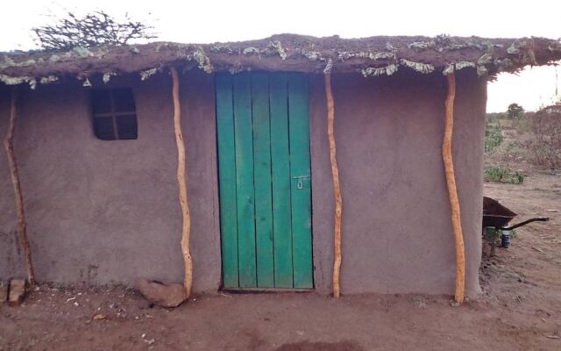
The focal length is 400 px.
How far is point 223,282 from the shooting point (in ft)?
14.5

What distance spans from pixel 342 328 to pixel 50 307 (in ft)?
9.65

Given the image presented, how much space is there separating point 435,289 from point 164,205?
9.83 ft

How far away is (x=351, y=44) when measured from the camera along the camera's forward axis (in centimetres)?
387

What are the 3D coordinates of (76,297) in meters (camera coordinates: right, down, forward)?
(-2.16, 1.30, 4.26)

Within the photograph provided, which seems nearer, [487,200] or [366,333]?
[366,333]

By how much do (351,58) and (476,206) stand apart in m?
2.02

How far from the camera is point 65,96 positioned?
4.26 metres

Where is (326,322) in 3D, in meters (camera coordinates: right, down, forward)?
(0.43, 1.38, 3.78)

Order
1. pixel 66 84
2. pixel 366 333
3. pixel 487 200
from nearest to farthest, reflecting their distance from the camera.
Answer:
pixel 366 333 < pixel 66 84 < pixel 487 200

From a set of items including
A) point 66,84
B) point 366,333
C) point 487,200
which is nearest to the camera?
point 366,333

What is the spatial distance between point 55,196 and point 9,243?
29.4 inches

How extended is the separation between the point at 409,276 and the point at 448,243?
1.72 feet

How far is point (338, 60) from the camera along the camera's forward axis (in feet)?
11.7

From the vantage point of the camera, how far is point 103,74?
12.3ft

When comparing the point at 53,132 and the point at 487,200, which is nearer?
the point at 53,132

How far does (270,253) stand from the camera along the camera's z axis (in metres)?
4.36

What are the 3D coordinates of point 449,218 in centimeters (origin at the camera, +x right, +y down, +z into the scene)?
(173, 44, 411)

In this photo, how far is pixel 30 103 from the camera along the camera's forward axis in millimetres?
4305

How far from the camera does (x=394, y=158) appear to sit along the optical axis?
4141 mm

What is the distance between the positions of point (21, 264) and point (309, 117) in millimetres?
3594

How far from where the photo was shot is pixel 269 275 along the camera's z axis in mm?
4387
